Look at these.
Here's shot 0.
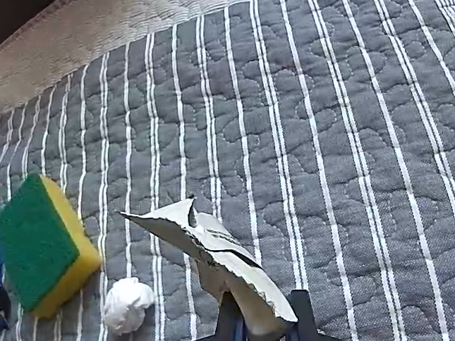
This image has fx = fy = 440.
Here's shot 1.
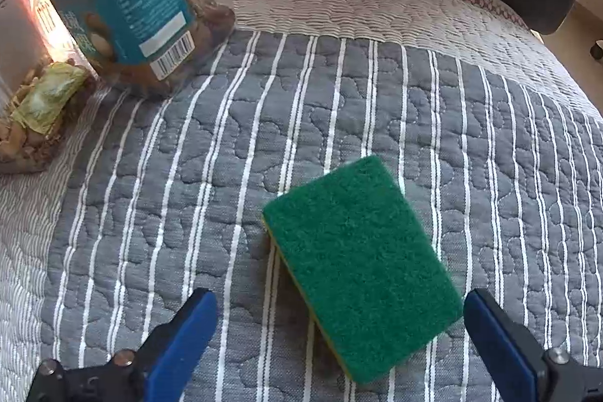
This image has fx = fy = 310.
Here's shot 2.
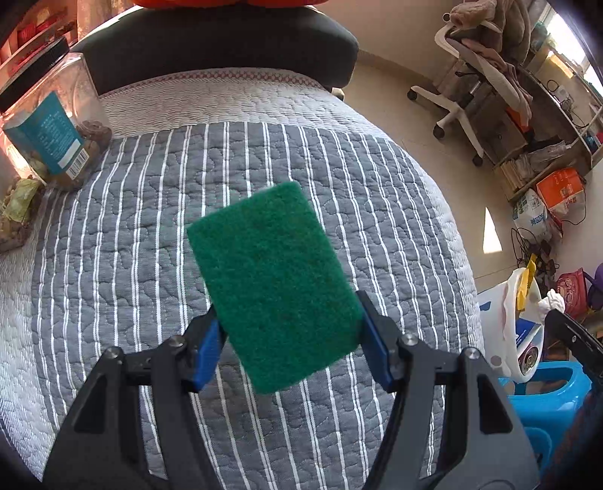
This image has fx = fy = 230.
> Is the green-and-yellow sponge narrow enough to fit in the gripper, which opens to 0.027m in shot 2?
nope
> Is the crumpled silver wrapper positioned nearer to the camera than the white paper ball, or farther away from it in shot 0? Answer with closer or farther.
closer
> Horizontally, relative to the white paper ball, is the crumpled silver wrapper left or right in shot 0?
right
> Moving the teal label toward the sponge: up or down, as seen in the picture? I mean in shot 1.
down
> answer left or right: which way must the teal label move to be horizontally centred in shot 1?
right
